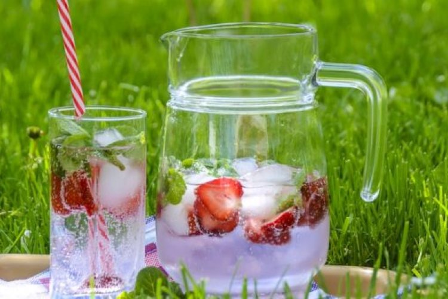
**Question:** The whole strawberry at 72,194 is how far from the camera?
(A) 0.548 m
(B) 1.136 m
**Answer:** (B)

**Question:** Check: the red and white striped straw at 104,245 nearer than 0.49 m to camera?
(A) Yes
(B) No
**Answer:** (B)

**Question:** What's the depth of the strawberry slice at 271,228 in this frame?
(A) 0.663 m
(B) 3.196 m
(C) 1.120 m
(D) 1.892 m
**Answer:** (C)

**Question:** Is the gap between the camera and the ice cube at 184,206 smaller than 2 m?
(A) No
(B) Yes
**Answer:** (B)

